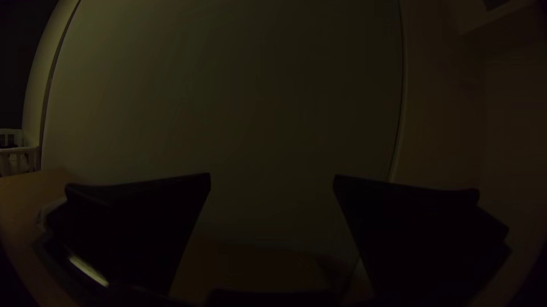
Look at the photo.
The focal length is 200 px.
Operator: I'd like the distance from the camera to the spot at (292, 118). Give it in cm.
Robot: Somewhere near 61.1 centimetres.
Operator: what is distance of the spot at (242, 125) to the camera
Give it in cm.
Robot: Somewhere near 60.3 centimetres.
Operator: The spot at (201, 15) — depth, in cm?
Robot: 58.8 centimetres, roughly.
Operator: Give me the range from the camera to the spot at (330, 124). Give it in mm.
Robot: Roughly 617 millimetres.
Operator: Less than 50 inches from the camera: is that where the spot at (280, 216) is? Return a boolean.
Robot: True
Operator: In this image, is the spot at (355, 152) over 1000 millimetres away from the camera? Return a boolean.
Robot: False
